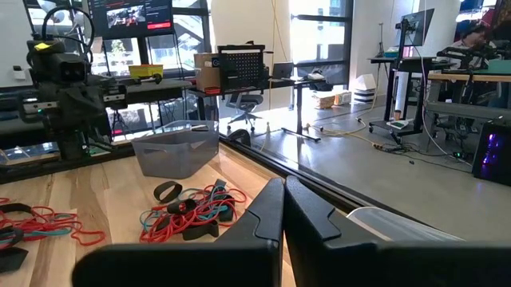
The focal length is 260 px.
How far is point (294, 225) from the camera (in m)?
0.081
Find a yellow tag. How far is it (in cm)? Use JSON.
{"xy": [41, 46], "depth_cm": 47.8}
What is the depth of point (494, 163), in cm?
220.4
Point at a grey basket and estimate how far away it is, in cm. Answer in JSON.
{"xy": [174, 151], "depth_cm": 52.7}
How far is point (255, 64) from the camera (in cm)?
251.3
